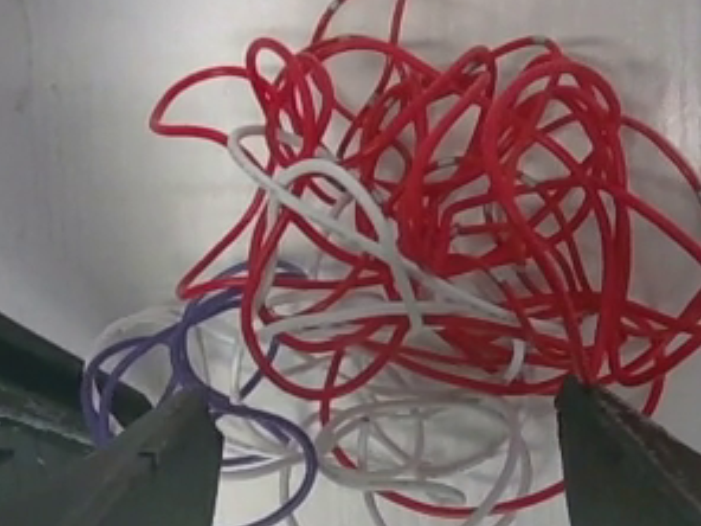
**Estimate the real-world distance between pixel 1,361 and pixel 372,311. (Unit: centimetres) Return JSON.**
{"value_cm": 7.7}

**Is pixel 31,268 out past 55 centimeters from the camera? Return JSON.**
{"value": false}

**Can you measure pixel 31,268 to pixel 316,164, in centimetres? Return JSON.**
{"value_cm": 10.6}

